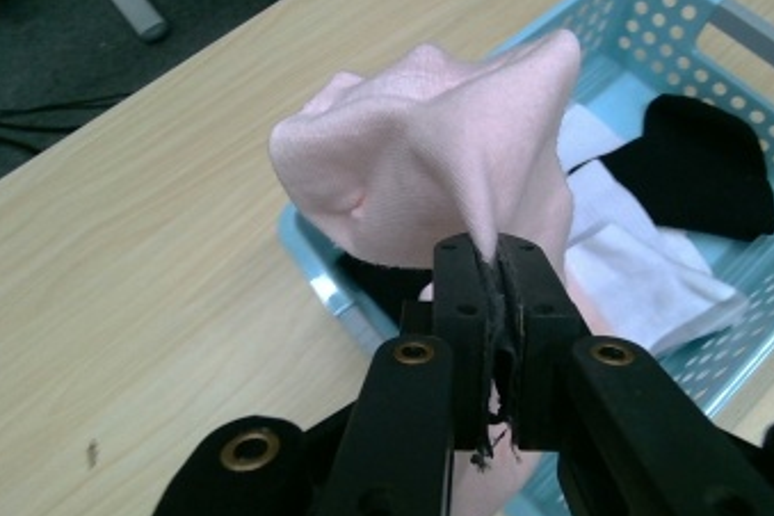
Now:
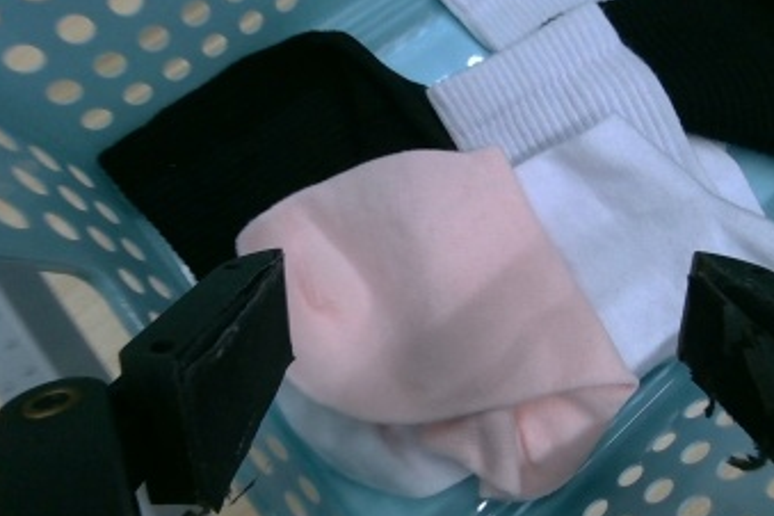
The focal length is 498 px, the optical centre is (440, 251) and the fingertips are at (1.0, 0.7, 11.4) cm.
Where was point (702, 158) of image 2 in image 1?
[668, 241]
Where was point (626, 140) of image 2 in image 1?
[618, 235]
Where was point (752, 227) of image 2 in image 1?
[693, 277]
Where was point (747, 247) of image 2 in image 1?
[692, 288]
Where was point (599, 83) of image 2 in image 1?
[604, 204]
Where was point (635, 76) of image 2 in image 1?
[623, 199]
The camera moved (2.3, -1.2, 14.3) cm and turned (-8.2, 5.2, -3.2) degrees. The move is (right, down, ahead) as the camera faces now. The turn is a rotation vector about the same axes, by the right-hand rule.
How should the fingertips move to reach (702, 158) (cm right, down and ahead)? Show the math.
Same point in image 1: (668, 241)
Lens distortion: small
Corrected for the turn = (668, 241) rotated by (8.2, -5.2, 3.2) degrees = (620, 182)
Disparity in x = 620 - 702 = -82 px
Pixels from centre = 620 - 440 = 180 px
Depth = (focal length * move right - pixels from centre * move ahead) / disparity = (498 * 2.3 - 180 * 14.3) / (-82) = (1145.4 - 2574) / (-82) = -1428.6 / (-82) = 17.4 cm
Right of the camera = (x - centre x) * depth / focal length = (702 - 440) * 17.4 / 498 = 9.2 cm
Down from the camera = (y - centre y) * depth / focal length = (158 - 251) * 17.4 / 498 = -3.2 cm
From the fingertips = (right, down, depth) - fingertips = (9.2, -3.2, 17.4) - (1.0, 0.7, 11.4) = (8.2, -3.9, 6.0) cm
Between the fingers? no
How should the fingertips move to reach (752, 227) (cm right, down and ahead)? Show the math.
Same point in image 1: (693, 277)
Lens distortion: small
Corrected for the turn = (693, 277) rotated by (8.2, -5.2, 3.2) degrees = (639, 218)
Disparity in x = 639 - 752 = -113 px
Pixels from centre = 639 - 440 = 199 px
Depth = (focal length * move right - pixels from centre * move ahead) / disparity = (498 * 2.3 - 199 * 14.3) / (-113) = (1145.4 - 2845.7) / (-113) = -1700.3 / (-113) = 15.0 cm
Right of the camera = (x - centre x) * depth / focal length = (752 - 440) * 15.0 / 498 = 9.4 cm
Down from the camera = (y - centre y) * depth / focal length = (227 - 251) * 15.0 / 498 = -0.7 cm
From the fingertips = (right, down, depth) - fingertips = (9.4, -0.7, 15.0) - (1.0, 0.7, 11.4) = (8.4, -1.4, 3.6) cm
Between the fingers? no
